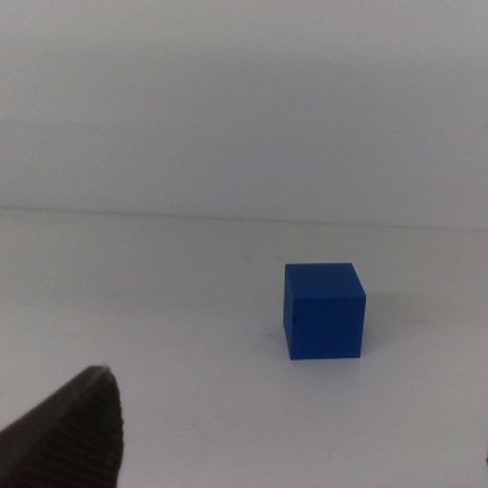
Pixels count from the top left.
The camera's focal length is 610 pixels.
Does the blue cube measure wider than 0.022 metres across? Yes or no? Yes
